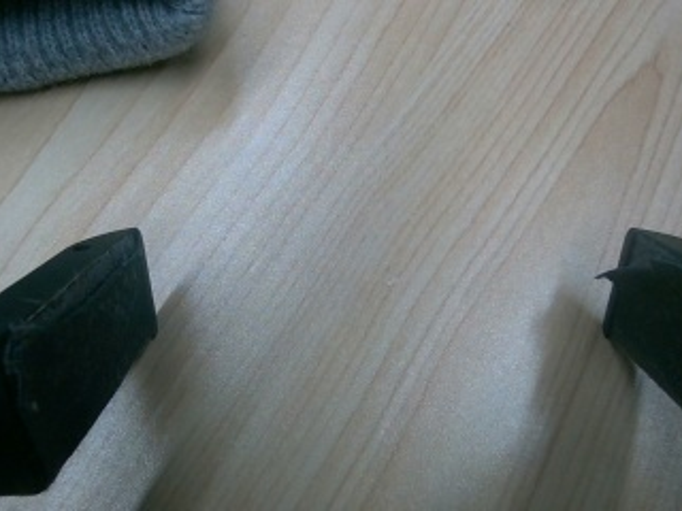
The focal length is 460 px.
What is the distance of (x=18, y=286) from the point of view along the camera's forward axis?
0.061 metres

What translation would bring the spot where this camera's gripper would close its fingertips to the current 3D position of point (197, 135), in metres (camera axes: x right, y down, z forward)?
(-0.047, -0.032, 0.003)

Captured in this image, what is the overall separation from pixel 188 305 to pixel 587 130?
10.4 centimetres

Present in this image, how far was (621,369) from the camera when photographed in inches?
3.68

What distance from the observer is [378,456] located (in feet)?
0.290

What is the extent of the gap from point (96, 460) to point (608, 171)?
0.128m

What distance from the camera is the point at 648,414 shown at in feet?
0.297

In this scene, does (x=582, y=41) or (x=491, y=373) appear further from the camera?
(x=582, y=41)

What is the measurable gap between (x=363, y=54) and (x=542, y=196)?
0.196 feet

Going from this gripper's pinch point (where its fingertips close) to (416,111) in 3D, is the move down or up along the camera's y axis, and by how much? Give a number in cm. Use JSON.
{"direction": "up", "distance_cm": 3.8}

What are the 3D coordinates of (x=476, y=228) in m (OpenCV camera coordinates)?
(0.031, -0.006, 0.105)

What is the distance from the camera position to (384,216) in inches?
4.18

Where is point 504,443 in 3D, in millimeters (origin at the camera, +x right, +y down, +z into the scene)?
(32, 37, 89)

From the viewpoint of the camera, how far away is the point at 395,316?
9.8 centimetres

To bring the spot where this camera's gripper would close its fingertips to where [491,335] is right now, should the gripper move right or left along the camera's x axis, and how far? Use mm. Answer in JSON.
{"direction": "right", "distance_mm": 20}

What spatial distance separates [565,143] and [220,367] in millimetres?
96

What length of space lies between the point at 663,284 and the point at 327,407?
2.47 inches

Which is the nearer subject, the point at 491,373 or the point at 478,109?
the point at 491,373

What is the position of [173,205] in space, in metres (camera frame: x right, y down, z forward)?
(-0.039, -0.012, 0.107)

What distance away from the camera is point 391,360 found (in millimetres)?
95

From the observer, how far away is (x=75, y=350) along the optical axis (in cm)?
6.1

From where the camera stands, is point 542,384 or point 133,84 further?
point 133,84

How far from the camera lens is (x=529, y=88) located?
0.391 feet

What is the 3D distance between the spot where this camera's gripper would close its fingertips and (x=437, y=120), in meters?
0.038

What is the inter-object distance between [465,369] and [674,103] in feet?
0.297
